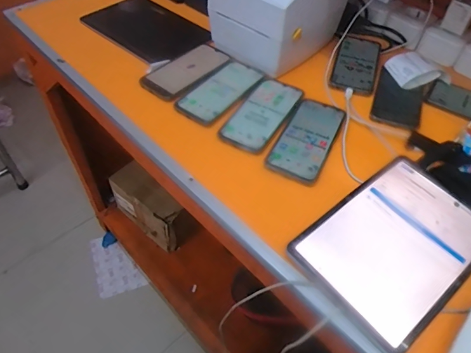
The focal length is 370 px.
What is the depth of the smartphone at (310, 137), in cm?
58.3
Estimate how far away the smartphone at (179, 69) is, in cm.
68.0
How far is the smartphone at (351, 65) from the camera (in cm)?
71.1
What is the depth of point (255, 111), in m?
0.60
